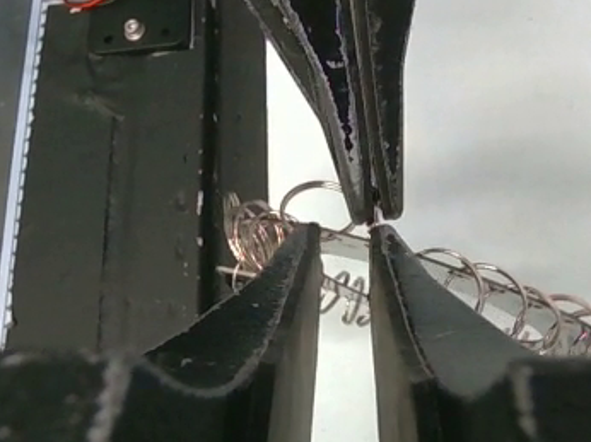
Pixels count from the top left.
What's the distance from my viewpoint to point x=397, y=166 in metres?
0.158 m.

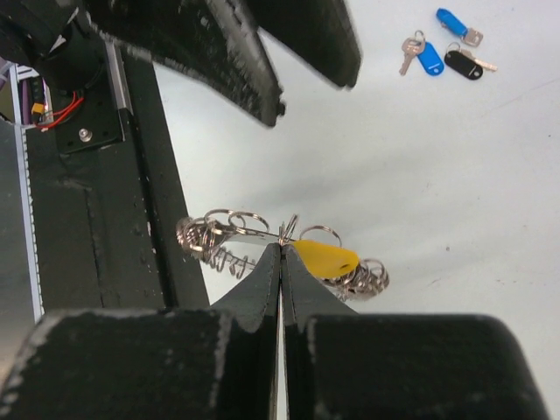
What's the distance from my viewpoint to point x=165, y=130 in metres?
0.394 m.

